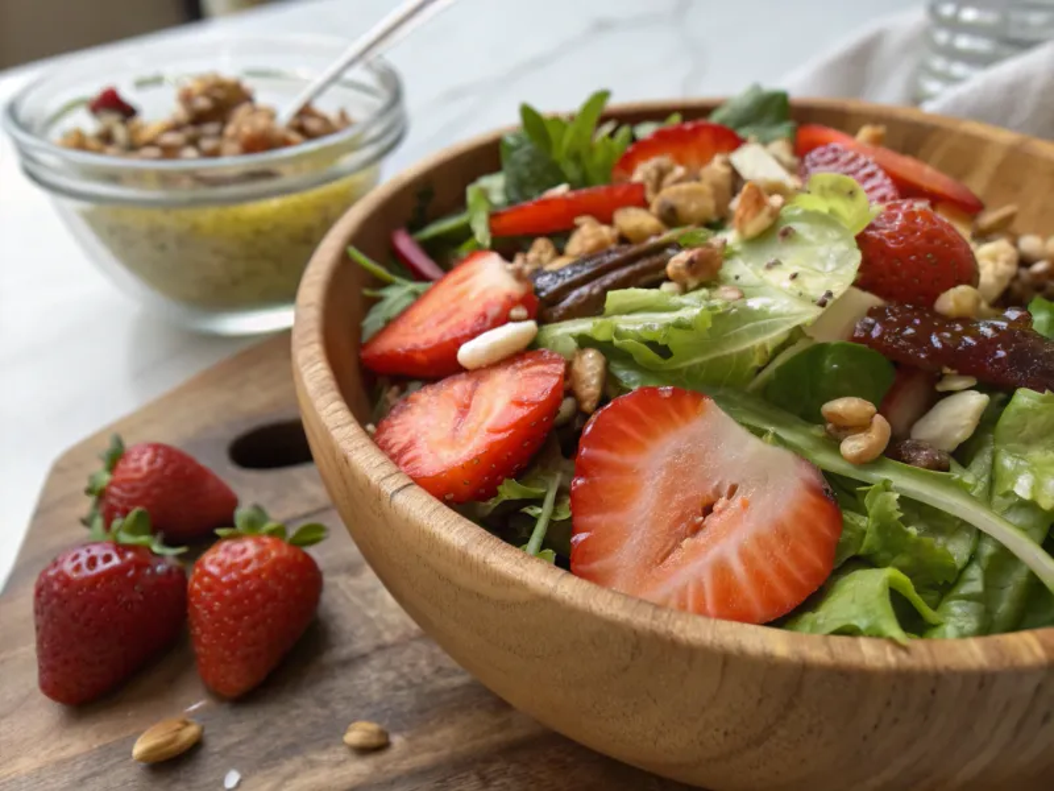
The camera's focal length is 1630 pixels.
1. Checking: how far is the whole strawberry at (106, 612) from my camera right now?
0.31 m
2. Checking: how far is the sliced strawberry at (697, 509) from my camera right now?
0.28 m
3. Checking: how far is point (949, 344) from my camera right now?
0.30 m
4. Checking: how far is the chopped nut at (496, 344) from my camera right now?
0.31 m
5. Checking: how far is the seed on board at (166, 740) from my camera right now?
0.30 m
